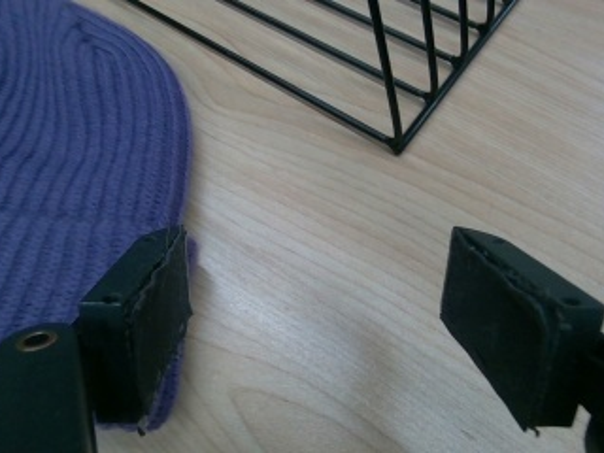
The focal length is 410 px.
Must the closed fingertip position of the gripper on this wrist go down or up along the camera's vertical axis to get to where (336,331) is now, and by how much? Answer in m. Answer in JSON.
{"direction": "down", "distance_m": 0.028}

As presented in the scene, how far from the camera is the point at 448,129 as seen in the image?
18.7cm

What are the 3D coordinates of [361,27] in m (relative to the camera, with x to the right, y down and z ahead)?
(0.031, -0.104, 0.215)

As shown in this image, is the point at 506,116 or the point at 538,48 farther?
the point at 538,48

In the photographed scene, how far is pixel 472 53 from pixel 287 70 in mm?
92

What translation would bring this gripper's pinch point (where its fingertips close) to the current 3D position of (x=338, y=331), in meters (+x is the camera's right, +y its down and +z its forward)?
(0.010, 0.028, 0.030)

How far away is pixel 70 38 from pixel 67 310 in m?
0.13

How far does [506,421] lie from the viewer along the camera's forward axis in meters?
0.13

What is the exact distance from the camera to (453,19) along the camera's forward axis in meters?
0.22

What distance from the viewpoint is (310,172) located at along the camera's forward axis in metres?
0.17

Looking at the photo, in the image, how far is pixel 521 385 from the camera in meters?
0.07

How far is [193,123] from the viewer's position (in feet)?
0.59

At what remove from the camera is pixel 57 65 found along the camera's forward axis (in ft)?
0.55

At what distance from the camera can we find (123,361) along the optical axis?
6.5 centimetres

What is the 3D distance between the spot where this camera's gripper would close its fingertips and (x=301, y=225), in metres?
0.05

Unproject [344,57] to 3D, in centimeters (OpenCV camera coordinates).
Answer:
(2.1, -8.3, 20.2)

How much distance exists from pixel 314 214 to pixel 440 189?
0.177ft

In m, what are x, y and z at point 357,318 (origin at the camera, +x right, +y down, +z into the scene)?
(0.019, 0.032, 0.145)

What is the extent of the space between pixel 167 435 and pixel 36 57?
164 millimetres

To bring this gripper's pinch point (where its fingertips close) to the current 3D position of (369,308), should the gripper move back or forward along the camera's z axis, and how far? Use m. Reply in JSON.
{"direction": "forward", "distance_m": 0.034}

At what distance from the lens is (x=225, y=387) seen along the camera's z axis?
13.1cm

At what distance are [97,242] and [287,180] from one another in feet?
0.26

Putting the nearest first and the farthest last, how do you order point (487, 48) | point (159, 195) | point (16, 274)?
point (16, 274), point (159, 195), point (487, 48)

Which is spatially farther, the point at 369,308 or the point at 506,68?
the point at 506,68

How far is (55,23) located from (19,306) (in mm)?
138

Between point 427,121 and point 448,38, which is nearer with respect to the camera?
point 427,121

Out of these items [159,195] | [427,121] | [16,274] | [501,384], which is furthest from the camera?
[427,121]
